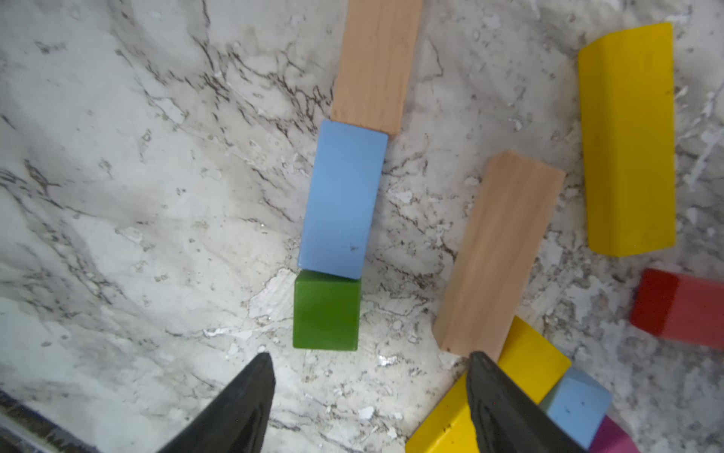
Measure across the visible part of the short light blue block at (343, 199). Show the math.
Physical size: about 2.8 cm
Opposite edges: (309, 193), (374, 206)
Size in the image = sqrt((374 - 309)^2 + (206 - 193)^2) = 66 px
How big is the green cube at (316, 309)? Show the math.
Physical size: about 2.9 cm
Opposite edges: (294, 308), (359, 313)
Size in the image = sqrt((359 - 294)^2 + (313 - 308)^2) = 65 px
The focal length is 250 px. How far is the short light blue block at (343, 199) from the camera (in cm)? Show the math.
Depth = focal length * physical size / size in the image = 250 * 2.8 / 66 = 10.6 cm
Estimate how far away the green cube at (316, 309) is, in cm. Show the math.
Depth = focal length * physical size / size in the image = 250 * 2.9 / 65 = 11.2 cm
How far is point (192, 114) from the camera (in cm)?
11.7
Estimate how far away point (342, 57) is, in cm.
10.3
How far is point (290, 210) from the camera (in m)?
0.123
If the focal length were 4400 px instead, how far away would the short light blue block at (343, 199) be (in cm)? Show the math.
Depth = focal length * physical size / size in the image = 4400 * 2.8 / 66 = 186.7 cm
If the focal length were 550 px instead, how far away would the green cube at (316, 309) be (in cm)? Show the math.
Depth = focal length * physical size / size in the image = 550 * 2.9 / 65 = 24.5 cm
